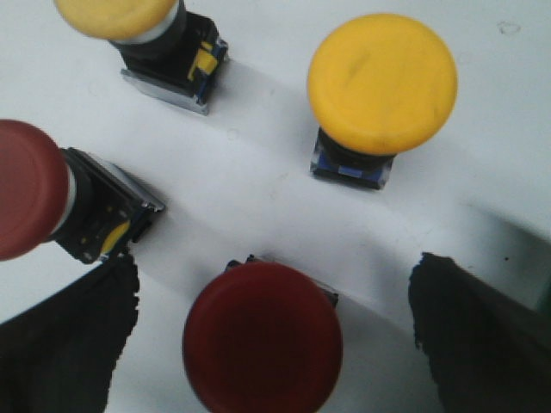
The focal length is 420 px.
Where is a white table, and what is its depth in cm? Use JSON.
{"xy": [259, 189], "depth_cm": 18.2}
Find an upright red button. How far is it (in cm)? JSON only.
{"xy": [263, 336], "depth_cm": 9.9}
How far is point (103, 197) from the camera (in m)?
0.146
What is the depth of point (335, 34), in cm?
11.2
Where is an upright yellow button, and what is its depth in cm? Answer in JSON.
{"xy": [382, 81], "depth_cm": 10.7}
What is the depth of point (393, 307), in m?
0.170
